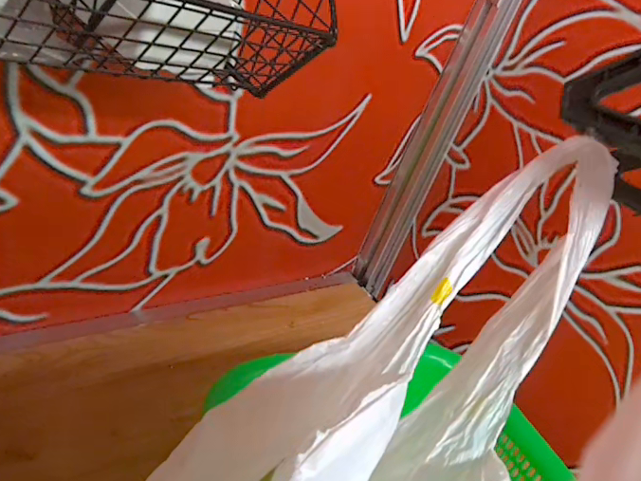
- The spot at pixel (211, 277) is how far from the camera (cm)?
= 68.4
- What's farther from the viewpoint: the spot at pixel (6, 138) or the spot at pixel (208, 345)?
= spot at pixel (208, 345)
- Can you measure the spot at pixel (211, 277) to the spot at pixel (488, 94) (cm)?
= 35.3
- Which is farther out, the spot at pixel (595, 38) or the spot at pixel (488, 94)?
= spot at pixel (488, 94)
